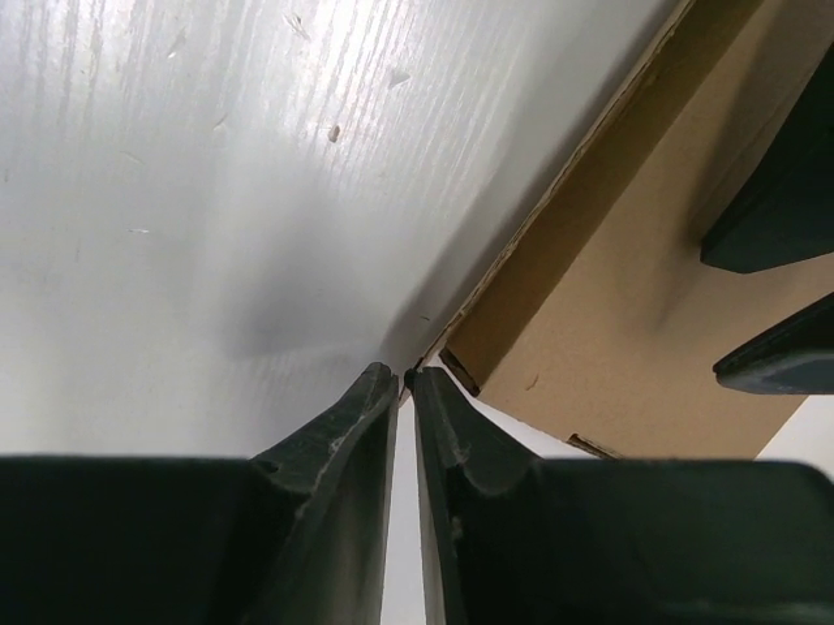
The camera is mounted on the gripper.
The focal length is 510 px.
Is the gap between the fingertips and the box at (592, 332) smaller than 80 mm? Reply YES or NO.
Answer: YES
